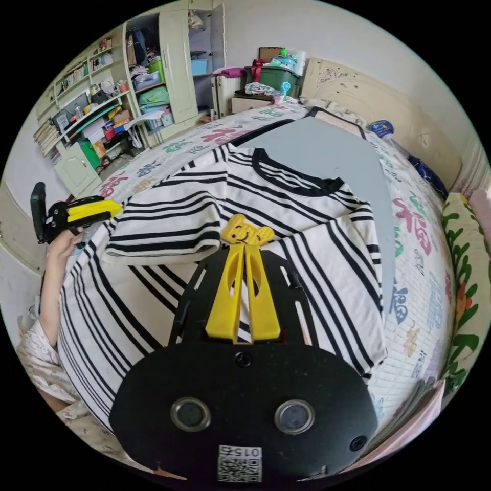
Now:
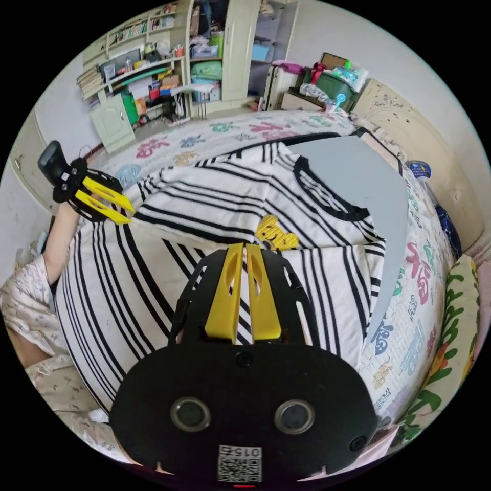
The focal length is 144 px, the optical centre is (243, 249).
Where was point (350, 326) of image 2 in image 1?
[361, 304]
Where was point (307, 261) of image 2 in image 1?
[290, 249]
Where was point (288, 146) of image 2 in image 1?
[241, 143]
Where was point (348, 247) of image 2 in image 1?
[331, 221]
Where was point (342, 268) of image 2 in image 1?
[332, 246]
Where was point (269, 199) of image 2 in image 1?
[231, 198]
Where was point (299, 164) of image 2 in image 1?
[257, 156]
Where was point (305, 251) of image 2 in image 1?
[285, 240]
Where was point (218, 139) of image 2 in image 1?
[172, 158]
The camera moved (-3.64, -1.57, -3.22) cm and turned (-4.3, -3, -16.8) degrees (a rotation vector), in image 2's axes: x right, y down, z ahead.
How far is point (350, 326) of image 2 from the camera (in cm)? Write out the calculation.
Same point in image 1: (361, 304)
Lens distortion: too large to triangulate
Depth ~ 23.4 cm
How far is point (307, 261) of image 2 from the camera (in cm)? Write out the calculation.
Same point in image 1: (290, 249)
Lens distortion: small
Without the rotation = (290, 249) rotated by (4.3, 3, 16.8) degrees = (298, 253)
Shift in x = 298 - 307 = -9 px, too small to triangulate
Depth ~ 28.4 cm
